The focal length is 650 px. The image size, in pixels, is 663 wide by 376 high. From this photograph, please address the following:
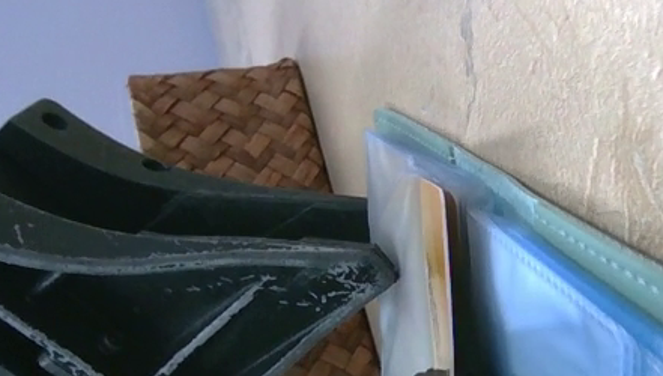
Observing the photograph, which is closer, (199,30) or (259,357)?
(259,357)

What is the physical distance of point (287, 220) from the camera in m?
0.21

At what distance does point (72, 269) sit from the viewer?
0.18 meters

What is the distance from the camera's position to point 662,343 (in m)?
0.08

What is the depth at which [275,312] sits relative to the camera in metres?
0.19

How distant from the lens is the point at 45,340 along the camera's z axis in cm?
18.9

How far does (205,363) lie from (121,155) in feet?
0.24

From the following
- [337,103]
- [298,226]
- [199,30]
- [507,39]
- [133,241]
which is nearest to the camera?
[507,39]

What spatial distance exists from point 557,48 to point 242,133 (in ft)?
0.72

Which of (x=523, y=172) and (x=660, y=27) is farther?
(x=523, y=172)

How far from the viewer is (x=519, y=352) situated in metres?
0.12

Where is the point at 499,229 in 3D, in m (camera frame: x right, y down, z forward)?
(0.033, 0.008, 0.126)

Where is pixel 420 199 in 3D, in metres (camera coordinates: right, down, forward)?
(0.022, 0.003, 0.163)

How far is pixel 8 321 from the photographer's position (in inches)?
7.42

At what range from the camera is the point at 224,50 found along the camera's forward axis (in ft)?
2.31

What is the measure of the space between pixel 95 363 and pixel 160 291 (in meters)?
0.03

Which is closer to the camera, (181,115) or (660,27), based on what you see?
(660,27)

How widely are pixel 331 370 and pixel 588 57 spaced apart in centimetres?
22.3

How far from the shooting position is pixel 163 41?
83.4 cm

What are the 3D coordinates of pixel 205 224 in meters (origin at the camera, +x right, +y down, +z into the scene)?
(-0.039, 0.012, 0.218)

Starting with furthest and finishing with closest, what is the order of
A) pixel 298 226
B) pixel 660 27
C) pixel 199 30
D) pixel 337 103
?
pixel 199 30
pixel 337 103
pixel 298 226
pixel 660 27

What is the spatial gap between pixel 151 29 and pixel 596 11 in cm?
79.0

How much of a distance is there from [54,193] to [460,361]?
0.469ft
